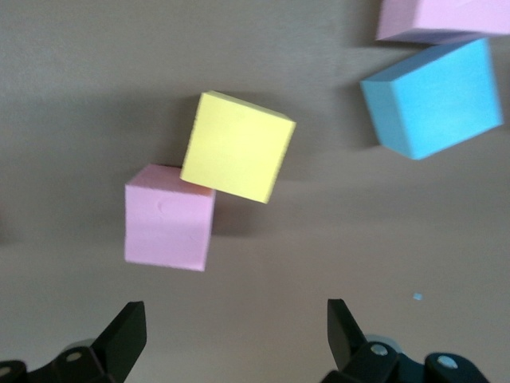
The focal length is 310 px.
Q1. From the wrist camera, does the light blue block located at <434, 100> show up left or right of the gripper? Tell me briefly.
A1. Right.

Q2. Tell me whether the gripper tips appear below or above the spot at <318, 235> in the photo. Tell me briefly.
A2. The gripper tips appear below the spot at <318, 235> in the photo.

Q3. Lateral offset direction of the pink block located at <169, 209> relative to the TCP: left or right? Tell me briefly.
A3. Should be left.

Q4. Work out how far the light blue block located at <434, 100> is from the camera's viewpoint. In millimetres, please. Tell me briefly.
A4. Approximately 205 millimeters.

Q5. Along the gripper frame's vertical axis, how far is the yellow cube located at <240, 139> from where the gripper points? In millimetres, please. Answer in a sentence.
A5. The gripper's vertical error to the yellow cube located at <240, 139>, expressed in its own frame, is 90 millimeters up.

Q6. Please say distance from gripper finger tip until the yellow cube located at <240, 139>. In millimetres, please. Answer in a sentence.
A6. It's 103 millimeters.

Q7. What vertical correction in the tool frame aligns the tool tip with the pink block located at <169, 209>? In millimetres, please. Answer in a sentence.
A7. The pink block located at <169, 209> is 41 millimeters up.

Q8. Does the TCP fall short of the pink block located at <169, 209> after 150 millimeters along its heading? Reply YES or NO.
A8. NO.

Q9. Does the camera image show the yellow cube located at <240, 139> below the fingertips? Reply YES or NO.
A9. NO.

